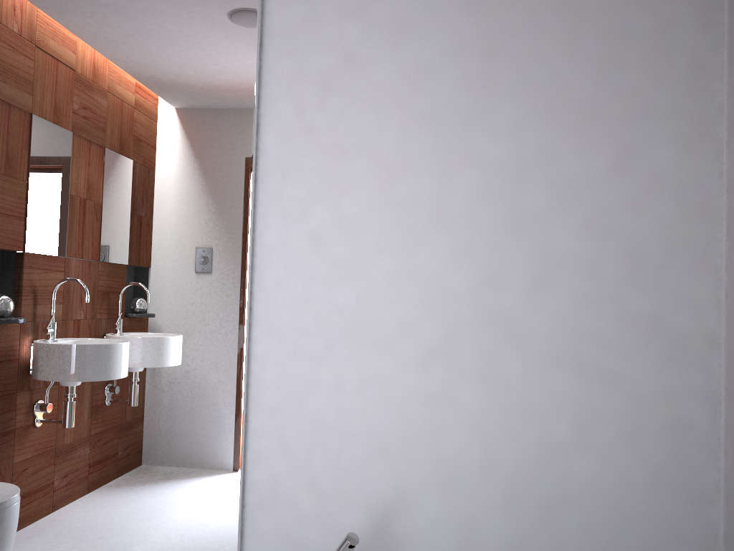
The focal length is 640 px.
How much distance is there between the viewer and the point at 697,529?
4.45 feet

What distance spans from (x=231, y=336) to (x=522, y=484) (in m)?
0.73

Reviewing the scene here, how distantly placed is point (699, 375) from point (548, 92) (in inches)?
27.7

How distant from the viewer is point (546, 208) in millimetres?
1424

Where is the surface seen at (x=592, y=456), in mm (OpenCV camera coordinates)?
(493, 396, 1389)

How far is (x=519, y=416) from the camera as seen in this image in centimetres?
141

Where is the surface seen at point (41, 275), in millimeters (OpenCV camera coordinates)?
(-787, 1, 1539)

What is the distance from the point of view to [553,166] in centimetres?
143

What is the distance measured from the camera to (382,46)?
1.49m

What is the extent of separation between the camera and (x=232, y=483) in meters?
1.46

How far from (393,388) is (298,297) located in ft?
1.00

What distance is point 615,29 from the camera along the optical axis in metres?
1.42

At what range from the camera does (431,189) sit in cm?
146

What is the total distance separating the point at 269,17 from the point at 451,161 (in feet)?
1.83

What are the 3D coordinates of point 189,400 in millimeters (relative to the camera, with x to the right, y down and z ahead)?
(-413, 291, 1480)

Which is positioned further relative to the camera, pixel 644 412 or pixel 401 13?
pixel 401 13

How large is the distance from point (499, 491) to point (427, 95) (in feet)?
2.98

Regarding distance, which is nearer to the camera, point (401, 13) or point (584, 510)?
point (584, 510)

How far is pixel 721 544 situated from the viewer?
4.43ft

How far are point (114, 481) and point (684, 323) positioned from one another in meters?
1.34
